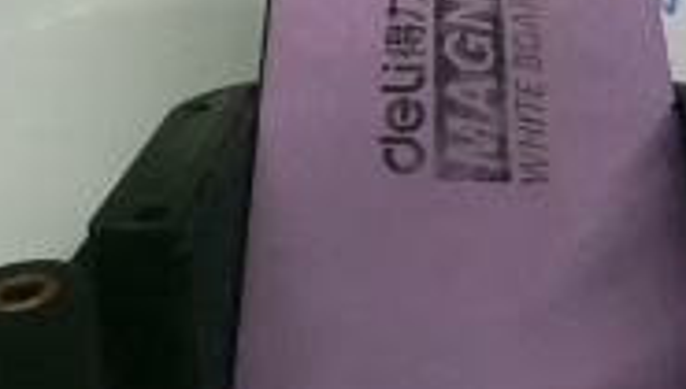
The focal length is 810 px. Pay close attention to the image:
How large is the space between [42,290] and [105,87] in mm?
111

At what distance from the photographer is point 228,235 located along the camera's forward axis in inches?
3.14

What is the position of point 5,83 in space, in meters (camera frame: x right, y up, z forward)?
(-0.071, 0.024, 0.172)

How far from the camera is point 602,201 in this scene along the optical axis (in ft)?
0.277

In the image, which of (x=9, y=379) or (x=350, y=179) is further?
(x=350, y=179)

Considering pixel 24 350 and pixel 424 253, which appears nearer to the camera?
pixel 24 350

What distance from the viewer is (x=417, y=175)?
86 millimetres

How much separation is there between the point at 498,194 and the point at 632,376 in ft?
0.072

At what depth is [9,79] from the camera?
0.173 m

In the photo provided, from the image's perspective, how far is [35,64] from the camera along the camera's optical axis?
0.175 meters

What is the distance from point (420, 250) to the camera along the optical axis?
83mm

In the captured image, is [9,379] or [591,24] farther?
[591,24]

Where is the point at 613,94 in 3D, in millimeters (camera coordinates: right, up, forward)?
(31, 11, 89)

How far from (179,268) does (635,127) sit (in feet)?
0.169

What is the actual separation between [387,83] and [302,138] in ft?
0.037

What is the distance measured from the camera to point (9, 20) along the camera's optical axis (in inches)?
7.09

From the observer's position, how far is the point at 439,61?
9.0 centimetres

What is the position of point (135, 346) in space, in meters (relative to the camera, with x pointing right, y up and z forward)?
(-0.018, -0.013, 0.073)

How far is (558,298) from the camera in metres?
0.081

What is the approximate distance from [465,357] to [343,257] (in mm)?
16

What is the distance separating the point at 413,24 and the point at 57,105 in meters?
0.104
